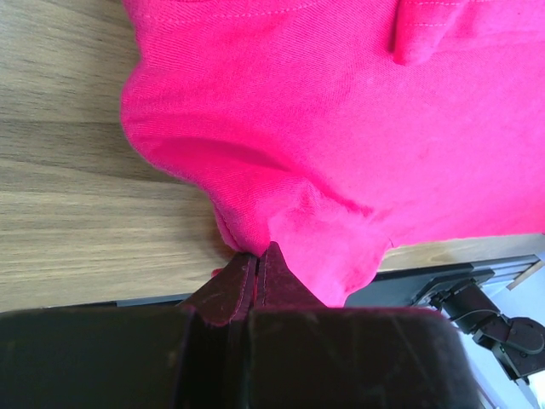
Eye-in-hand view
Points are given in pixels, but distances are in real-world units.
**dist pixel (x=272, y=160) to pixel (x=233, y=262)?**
6.4cm

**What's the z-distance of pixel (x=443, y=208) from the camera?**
28.8cm

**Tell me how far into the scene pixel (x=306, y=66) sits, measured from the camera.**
13.3cm

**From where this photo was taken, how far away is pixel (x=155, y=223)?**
16.7cm

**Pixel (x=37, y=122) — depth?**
11.1cm

